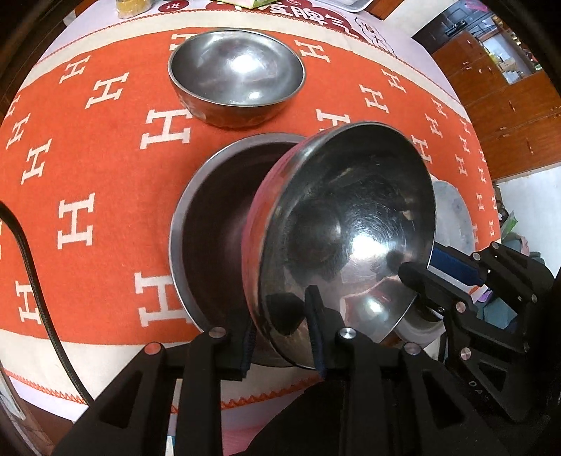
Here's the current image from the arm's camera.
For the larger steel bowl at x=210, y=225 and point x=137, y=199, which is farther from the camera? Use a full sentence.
Of the larger steel bowl at x=210, y=225 and point x=137, y=199, the one with the larger depth is point x=137, y=199.

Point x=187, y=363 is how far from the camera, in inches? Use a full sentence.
From the viewpoint of this photo, point x=187, y=363 is 2 in away.

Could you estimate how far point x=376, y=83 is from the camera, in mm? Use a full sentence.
In this image, the depth of point x=376, y=83 is roughly 257 mm.

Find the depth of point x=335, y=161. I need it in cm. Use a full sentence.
Relative to the camera, point x=335, y=161 sits at a depth of 11 cm.

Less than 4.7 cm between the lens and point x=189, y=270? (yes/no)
no

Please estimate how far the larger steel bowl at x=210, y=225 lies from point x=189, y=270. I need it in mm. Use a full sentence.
The direct distance between the larger steel bowl at x=210, y=225 and point x=189, y=270 works out to 30 mm.

